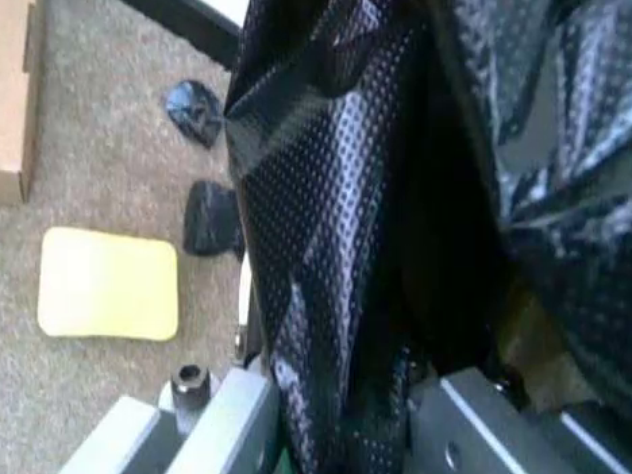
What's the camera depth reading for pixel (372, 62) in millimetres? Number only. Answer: 86
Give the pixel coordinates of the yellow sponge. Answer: (107, 282)
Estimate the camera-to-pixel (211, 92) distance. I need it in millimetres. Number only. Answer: 484
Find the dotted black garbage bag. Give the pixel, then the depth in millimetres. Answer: (355, 259), 84 mm
